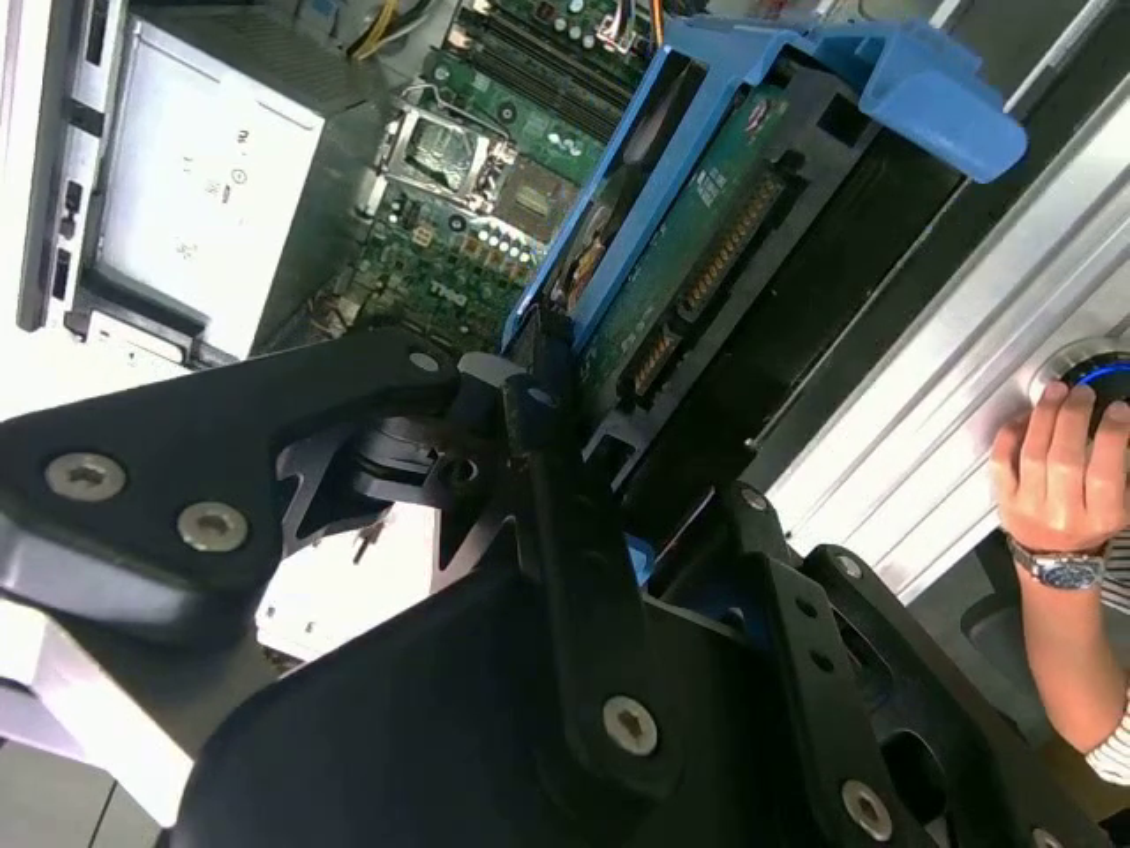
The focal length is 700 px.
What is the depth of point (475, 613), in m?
0.076
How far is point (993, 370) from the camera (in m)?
0.499
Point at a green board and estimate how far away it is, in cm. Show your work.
Location: (731, 177)
Endpoints: (593, 410), (786, 102)
Apparent span = sqrt((786 - 593)^2 + (410 - 102)^2) = 363 px
Real span ≈ 5.9 cm
Distance = focal length * real span / apparent span = 700 * 5.9 / 363 = 11.4 cm
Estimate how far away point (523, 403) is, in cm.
11.2
